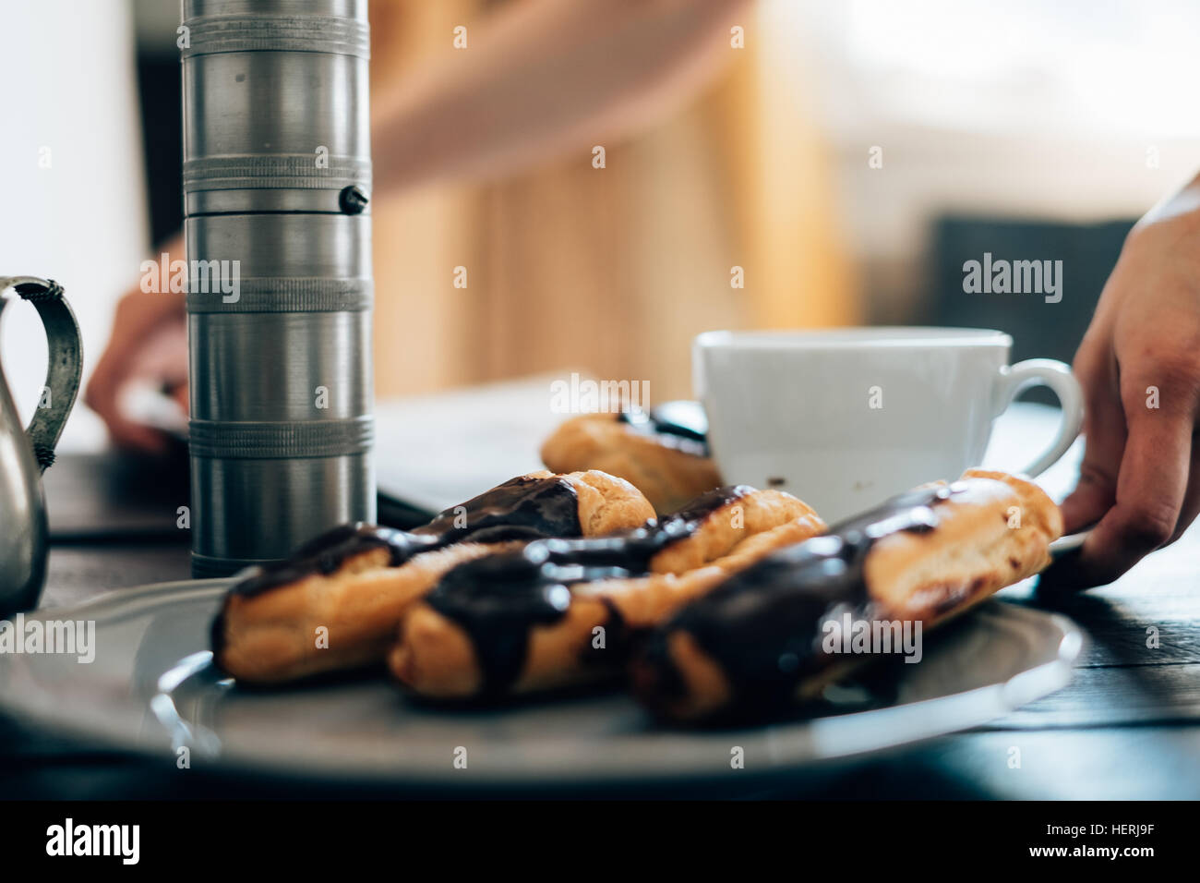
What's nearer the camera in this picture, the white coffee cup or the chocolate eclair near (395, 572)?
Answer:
chocolate eclair
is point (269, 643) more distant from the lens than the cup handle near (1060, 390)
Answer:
no
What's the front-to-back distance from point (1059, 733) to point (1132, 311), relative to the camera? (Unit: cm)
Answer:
14
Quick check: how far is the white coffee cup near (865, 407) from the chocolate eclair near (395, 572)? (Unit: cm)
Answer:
20
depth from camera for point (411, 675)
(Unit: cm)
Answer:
38
